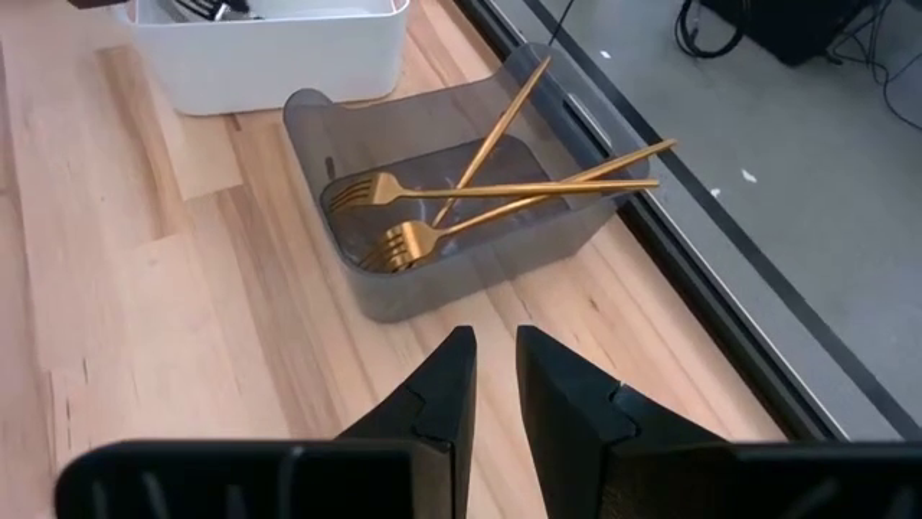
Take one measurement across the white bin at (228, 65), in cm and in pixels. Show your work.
Physical size ≈ 17.5 cm
Edges: (144, 57), (401, 57)
Size in pixels = 401 − 144 = 257 px
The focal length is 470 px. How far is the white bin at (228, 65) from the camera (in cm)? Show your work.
Depth = focal length × physical size / size in pixels = 470 × 17.5 / 257 = 32.0 cm
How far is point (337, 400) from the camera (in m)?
0.272
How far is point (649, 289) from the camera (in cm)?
33.7
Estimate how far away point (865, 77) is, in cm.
199.6
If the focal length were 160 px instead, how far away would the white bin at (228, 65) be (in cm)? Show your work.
Depth = focal length × physical size / size in pixels = 160 × 17.5 / 257 = 10.9 cm
